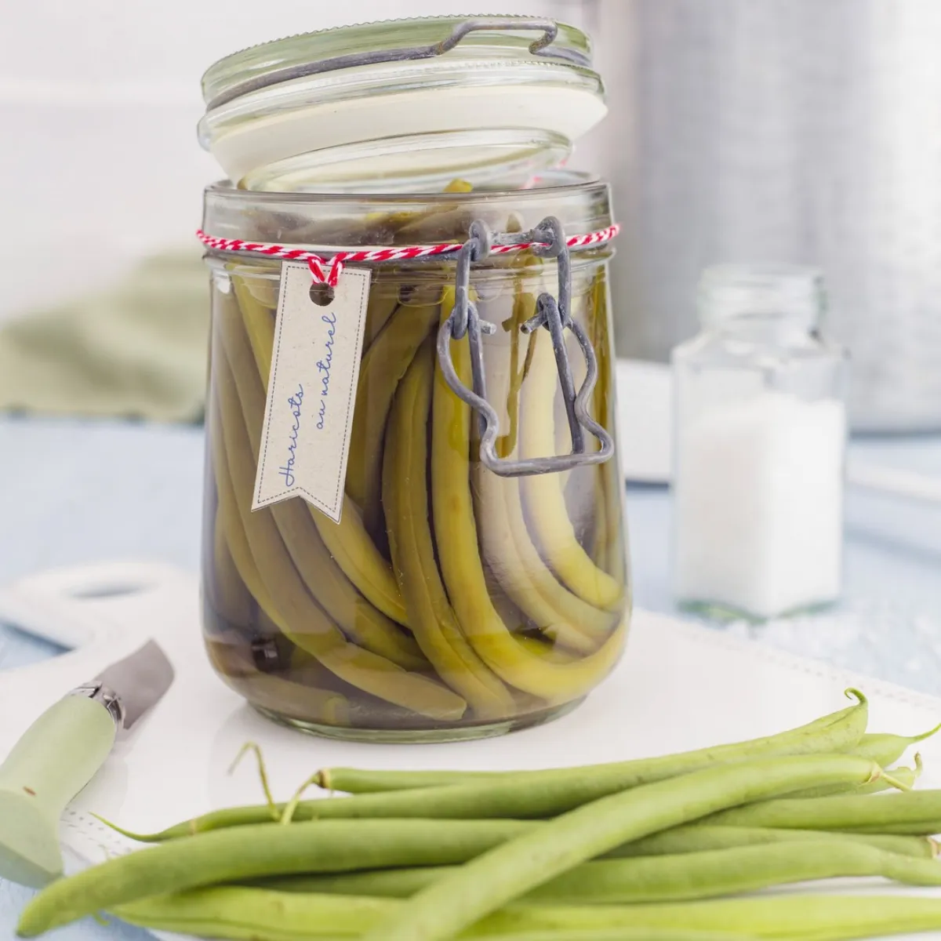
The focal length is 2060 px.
Please, the length of the glass jar seen at 423,464, in metres? A rough figure will do.
The physical length of the glass jar seen at 423,464 comes to roughly 0.16 metres.

What's the actual width across the glass salt shaker, in metres? A rough figure will do.
A grasp on the glass salt shaker requires a jaw opening of about 0.05 metres.

What width must the gripper clear to close on the wire bail clasp, in metres? A rough figure will do.
A grasp on the wire bail clasp requires a jaw opening of about 0.03 metres.

Tell me the actual length of the jar glass lid seen at 403,104. (Unit: metres) A rough figure will do.
In real life, the jar glass lid seen at 403,104 is about 0.09 metres long.

Please work out how wide the glass jar seen at 423,464 is. (Unit: metres) A rough figure will do.
The true width of the glass jar seen at 423,464 is 0.09 metres.

